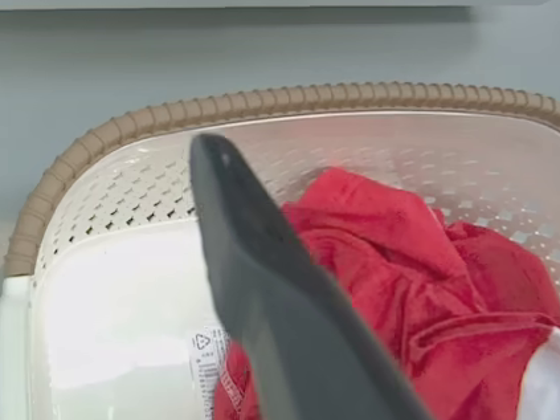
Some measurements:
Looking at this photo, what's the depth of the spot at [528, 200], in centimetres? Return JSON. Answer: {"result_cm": 37.3}
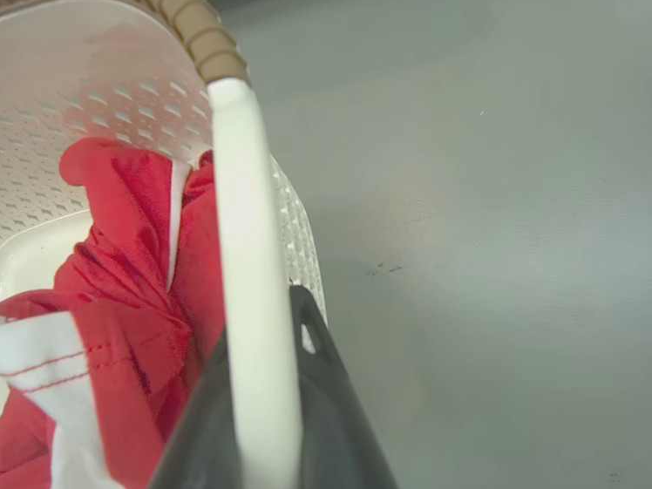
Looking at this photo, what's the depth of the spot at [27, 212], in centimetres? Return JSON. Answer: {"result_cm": 24.8}
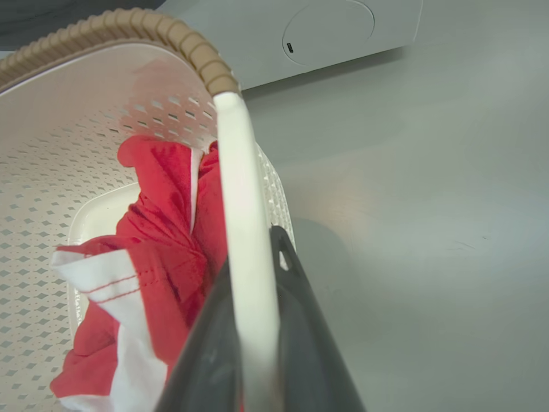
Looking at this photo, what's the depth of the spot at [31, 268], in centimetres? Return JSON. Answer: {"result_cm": 24.2}
